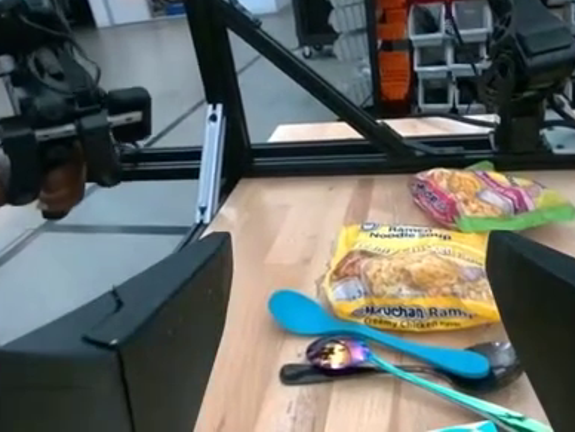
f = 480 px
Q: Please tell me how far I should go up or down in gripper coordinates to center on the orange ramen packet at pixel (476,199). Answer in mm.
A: 128 mm down
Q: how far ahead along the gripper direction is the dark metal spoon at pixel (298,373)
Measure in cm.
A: 17.5 cm
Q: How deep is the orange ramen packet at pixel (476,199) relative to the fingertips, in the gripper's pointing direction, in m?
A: 0.308 m
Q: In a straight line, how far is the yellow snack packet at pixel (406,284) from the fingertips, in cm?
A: 27.1 cm
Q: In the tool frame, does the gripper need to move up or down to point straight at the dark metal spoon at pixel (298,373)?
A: down
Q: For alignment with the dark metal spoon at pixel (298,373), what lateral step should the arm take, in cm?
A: 2.1 cm to the left
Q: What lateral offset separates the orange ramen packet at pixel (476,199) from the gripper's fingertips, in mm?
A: 140 mm to the right
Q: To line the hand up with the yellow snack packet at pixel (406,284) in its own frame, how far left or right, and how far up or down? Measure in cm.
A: 6.0 cm to the right and 15.6 cm down
